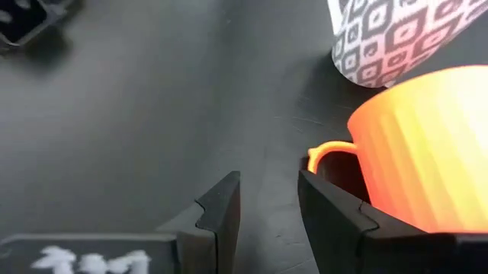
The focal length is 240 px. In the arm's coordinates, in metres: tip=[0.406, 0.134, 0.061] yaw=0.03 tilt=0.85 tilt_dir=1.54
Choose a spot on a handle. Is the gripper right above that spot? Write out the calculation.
Handle: at (334, 145)
Where the gripper would land: (253, 207)
Offset right in the image ≈ 0.054 m
Offset up in the image ≈ 0.038 m
Image right, in the arm's axes = (cos(yaw), sin(yaw)) = (cos(0.03), sin(0.03)) = (1.000, 0.030)
Image up, in the arm's axes = (-sin(yaw), cos(yaw)) = (-0.030, 1.000)
Move = offset right * image right + offset up * image up = 0.054 * (1.000, 0.030) + 0.038 * (-0.030, 1.000) = (0.053, 0.040) m
New position = tip + move = (0.406, 0.134) + (0.053, 0.040) = (0.459, 0.174) m
Length of the move = sqrt(0.053^2 + 0.040^2) = 0.066 m
Lined up (within 0.02 m)? 0.066 >= 0.02, so no
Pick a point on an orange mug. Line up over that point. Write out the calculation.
Orange mug: at (417, 128)
Where the gripper would land: (253, 207)
Offset right in the image ≈ 0.076 m
Offset up in the image ≈ 0.027 m
Image right, in the arm's axes = (cos(yaw), sin(yaw)) = (cos(0.03), sin(0.03)) = (1.000, 0.030)
Image up, in the arm's axes = (-sin(yaw), cos(yaw)) = (-0.030, 1.000)
Move = offset right * image right + offset up * image up = 0.076 * (1.000, 0.030) + 0.027 * (-0.030, 1.000) = (0.075, 0.029) m
New position = tip + move = (0.406, 0.134) + (0.075, 0.029) = (0.481, 0.163) m
Length of the move = sqrt(0.075^2 + 0.029^2) = 0.080 m
Lined up already (within 0.02 m)? 0.080 >= 0.02, so no
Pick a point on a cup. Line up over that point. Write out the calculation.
Cup: at (393, 33)
Where the gripper would land: (253, 207)
Offset right in the image ≈ 0.086 m
Offset up in the image ≈ 0.100 m
Image right, in the arm's axes = (cos(yaw), sin(yaw)) = (cos(0.03), sin(0.03)) = (1.000, 0.030)
Image up, in the arm's axes = (-sin(yaw), cos(yaw)) = (-0.030, 1.000)
Move = offset right * image right + offset up * image up = 0.086 * (1.000, 0.030) + 0.100 * (-0.030, 1.000) = (0.083, 0.103) m
New position = tip + move = (0.406, 0.134) + (0.083, 0.103) = (0.489, 0.237) m
Length of the move = sqrt(0.083^2 + 0.103^2) = 0.132 m
Lined up already (within 0.02 m)? 0.132 >= 0.02, so no
